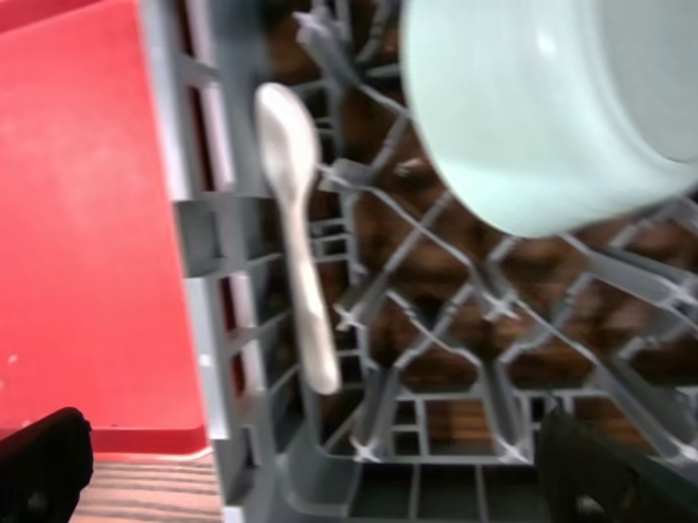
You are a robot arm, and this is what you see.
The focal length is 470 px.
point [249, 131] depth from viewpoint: 22 centimeters.
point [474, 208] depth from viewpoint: 16 centimeters.
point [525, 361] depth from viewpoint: 25 centimeters.
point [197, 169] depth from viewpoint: 18 centimeters.
